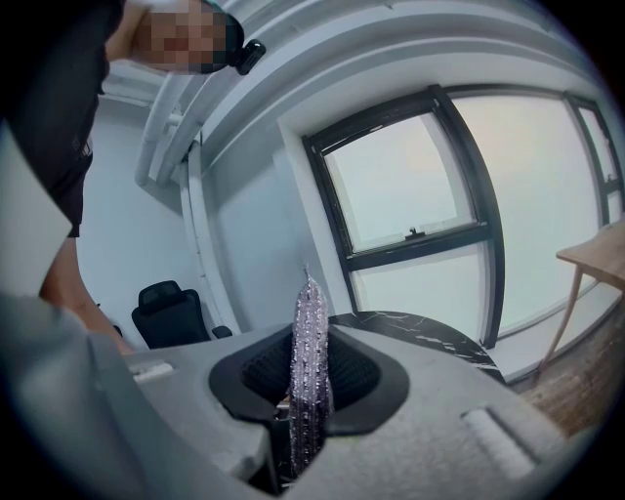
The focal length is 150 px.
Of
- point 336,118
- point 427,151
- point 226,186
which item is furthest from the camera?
point 226,186

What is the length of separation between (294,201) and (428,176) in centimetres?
76.8

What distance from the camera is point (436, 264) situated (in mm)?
721

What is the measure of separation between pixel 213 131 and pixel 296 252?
99.9 centimetres

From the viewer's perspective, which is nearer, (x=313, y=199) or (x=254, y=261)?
(x=313, y=199)

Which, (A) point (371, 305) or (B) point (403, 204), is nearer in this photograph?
(B) point (403, 204)

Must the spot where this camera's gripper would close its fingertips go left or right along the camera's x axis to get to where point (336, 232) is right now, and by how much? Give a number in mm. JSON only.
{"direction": "right", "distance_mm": 130}

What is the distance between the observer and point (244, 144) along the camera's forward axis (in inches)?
29.78

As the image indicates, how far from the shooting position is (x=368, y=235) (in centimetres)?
89.0

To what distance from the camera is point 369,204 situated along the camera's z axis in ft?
2.78

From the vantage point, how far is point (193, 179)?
73.1 cm

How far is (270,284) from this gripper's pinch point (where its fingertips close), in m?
0.78

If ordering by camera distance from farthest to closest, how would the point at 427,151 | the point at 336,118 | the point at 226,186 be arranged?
the point at 226,186
the point at 336,118
the point at 427,151

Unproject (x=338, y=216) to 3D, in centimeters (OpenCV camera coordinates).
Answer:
(13.9, -20.5, 87.8)

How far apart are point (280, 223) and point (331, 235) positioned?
0.30 metres

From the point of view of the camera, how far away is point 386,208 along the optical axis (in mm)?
812

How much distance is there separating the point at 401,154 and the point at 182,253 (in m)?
1.70

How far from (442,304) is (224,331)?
133.3 centimetres

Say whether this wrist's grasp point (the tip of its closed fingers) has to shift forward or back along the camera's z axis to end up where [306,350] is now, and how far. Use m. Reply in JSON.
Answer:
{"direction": "back", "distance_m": 0.023}

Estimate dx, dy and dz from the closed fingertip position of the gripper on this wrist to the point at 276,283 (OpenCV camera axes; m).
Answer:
(-0.213, 0.139, 0.703)

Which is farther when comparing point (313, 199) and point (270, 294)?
point (270, 294)

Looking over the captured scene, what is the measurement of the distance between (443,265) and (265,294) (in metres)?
1.09

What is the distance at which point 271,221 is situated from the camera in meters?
0.75

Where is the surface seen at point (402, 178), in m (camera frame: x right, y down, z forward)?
(0.506, -0.417, 0.733)

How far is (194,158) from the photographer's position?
73.1cm

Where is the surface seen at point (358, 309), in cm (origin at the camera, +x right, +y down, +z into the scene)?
(27.9, 38.2, 89.5)

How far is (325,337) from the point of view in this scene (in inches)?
3.54
